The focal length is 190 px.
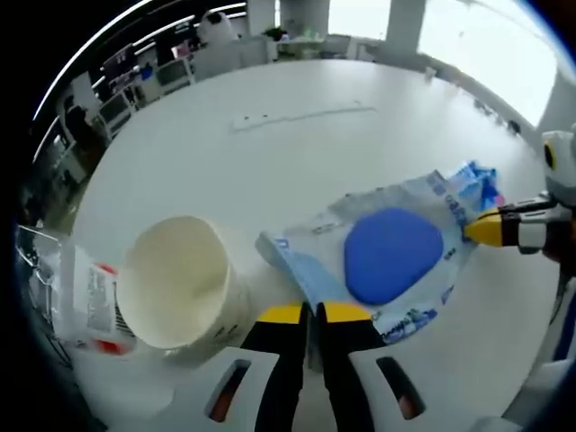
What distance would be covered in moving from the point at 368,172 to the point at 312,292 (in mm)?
158

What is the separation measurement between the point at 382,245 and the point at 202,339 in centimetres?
14.4

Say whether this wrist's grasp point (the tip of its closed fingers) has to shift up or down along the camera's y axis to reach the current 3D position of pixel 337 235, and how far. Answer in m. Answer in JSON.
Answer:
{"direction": "up", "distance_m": 0.039}

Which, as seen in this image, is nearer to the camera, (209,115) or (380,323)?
(380,323)

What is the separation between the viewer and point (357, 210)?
171mm

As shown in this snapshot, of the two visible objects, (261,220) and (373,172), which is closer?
(261,220)

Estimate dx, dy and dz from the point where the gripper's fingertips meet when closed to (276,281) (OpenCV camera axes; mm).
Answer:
(-21, -3, 22)

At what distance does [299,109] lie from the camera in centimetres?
30.7

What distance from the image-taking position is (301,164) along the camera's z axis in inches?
8.67

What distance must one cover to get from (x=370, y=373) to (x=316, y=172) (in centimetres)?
19.8

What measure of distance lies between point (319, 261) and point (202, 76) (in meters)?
2.013

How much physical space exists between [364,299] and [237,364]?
10.2 cm

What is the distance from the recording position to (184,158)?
0.774 ft

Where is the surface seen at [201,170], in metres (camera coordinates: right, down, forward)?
(-0.139, -0.068, 0.218)

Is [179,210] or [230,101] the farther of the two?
[230,101]

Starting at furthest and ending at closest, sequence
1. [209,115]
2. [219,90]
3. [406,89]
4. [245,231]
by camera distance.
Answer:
[406,89] → [219,90] → [209,115] → [245,231]

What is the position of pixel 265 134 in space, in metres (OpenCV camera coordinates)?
(-0.062, -0.129, 0.258)

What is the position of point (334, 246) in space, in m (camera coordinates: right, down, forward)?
(0.022, 0.020, 0.152)

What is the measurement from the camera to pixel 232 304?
0.081 meters

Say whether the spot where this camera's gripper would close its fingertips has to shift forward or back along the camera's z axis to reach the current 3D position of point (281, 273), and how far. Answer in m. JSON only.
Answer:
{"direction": "forward", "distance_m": 0.026}

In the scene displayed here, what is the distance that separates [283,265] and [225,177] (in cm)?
13.8

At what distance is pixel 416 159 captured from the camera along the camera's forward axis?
237 mm

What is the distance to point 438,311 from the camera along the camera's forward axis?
0.126 metres

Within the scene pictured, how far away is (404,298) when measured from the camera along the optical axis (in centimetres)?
13.0

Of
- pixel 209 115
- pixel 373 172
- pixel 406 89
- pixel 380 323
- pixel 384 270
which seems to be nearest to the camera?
pixel 380 323

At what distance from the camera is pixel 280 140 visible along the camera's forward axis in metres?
0.248

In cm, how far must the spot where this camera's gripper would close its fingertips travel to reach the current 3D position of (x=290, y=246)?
3.9
